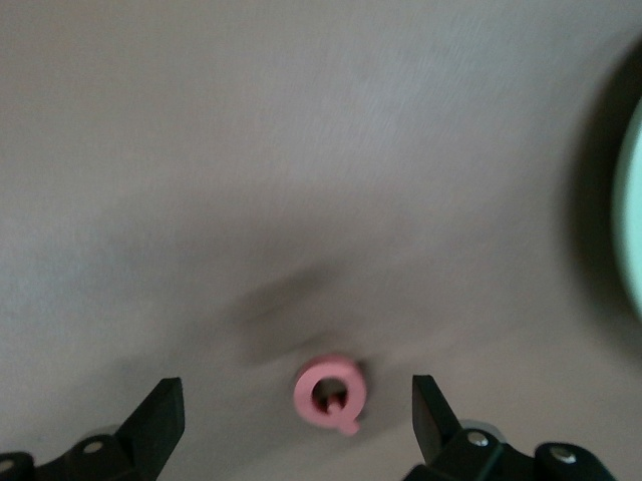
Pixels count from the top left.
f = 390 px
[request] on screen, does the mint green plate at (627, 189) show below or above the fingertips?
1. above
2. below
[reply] 1
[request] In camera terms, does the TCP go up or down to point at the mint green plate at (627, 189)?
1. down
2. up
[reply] 2
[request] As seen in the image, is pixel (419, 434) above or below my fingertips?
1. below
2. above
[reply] 1
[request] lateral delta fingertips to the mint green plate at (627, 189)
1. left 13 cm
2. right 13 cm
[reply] 2
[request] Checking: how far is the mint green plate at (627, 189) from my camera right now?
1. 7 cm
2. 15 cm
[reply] 2
